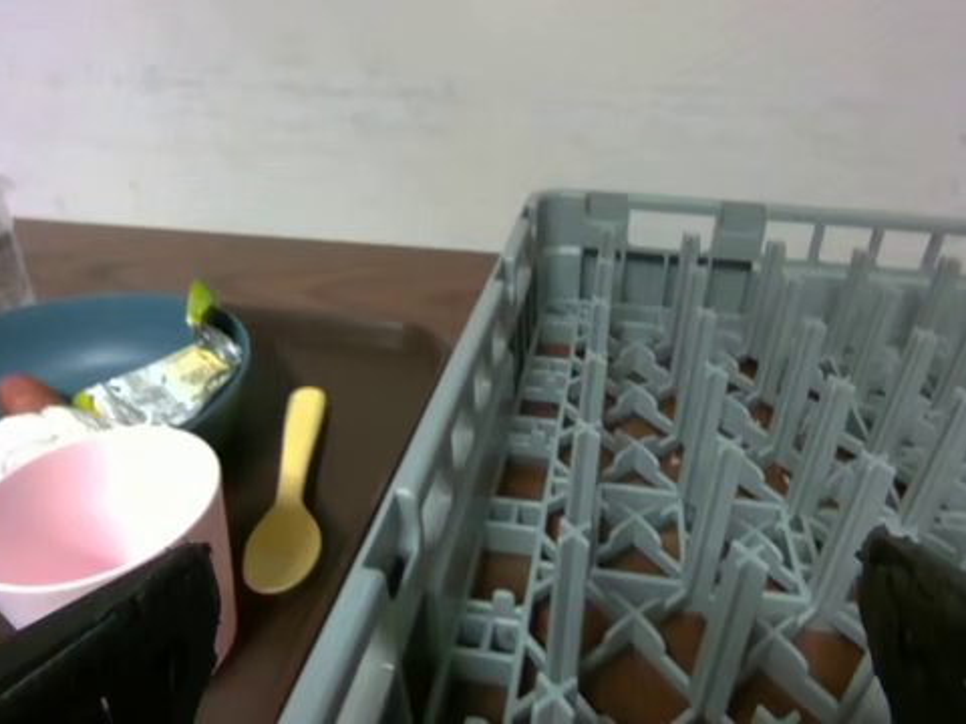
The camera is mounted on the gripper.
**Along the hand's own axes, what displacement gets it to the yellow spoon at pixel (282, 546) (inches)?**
Using the gripper's own axes, the move from the fingertips to the yellow spoon at pixel (282, 546) is 4.4 inches to the left, 5.1 inches down and 6.4 inches forward.

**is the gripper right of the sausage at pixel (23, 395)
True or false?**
true

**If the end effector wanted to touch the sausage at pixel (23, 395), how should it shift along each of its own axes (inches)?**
In the end effector's frame, the offset from the fingertips to the sausage at pixel (23, 395) is 10.9 inches to the left, 3.7 inches down and 9.4 inches forward.

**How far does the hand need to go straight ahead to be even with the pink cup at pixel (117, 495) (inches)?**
Depth-wise, along the approach, the pink cup at pixel (117, 495) lies in front of the fingers by 5.2 inches.

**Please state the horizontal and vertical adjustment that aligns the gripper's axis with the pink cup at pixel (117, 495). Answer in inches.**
The sideways and vertical offset from the gripper's axis to the pink cup at pixel (117, 495) is 6.2 inches to the left and 3.1 inches down.

